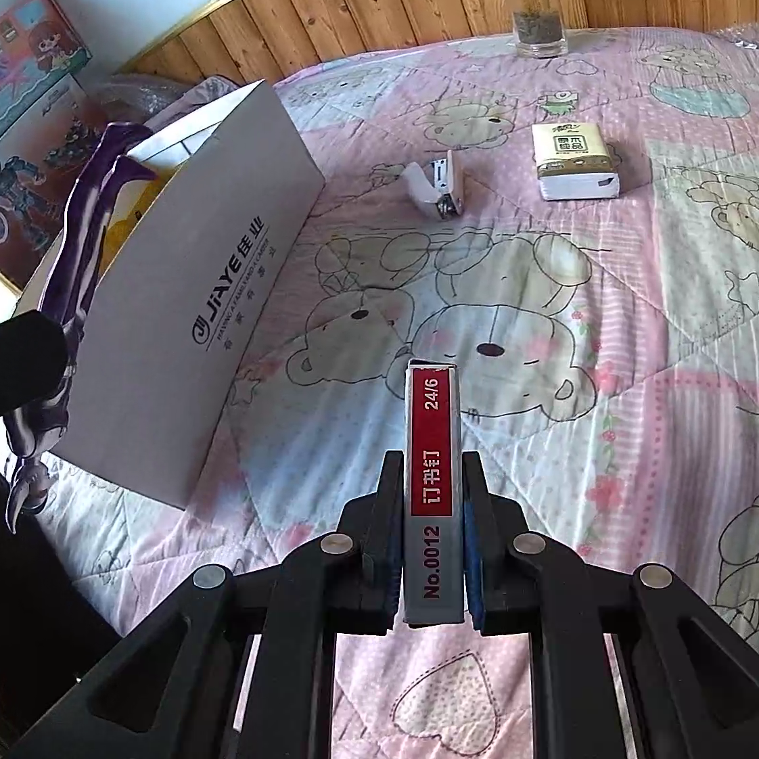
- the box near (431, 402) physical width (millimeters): 14
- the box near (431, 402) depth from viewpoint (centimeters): 11.0
